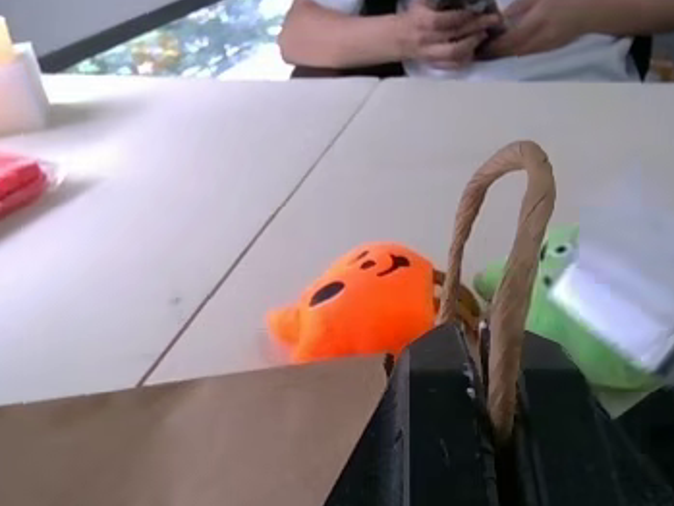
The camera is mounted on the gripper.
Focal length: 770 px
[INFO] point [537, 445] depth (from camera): 0.07 meters
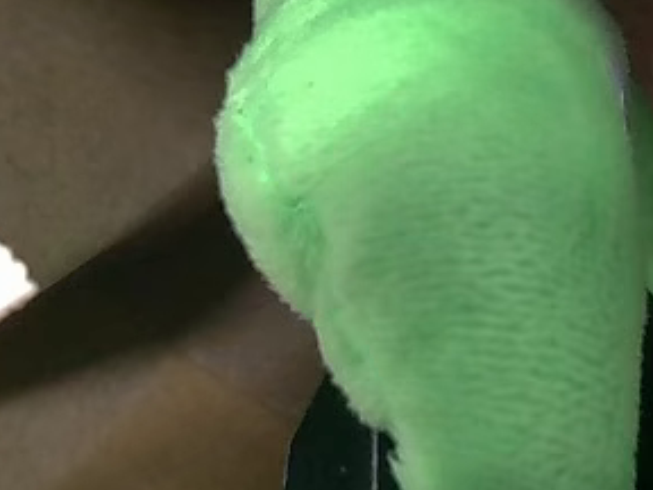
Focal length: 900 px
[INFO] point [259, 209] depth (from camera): 0.06 meters
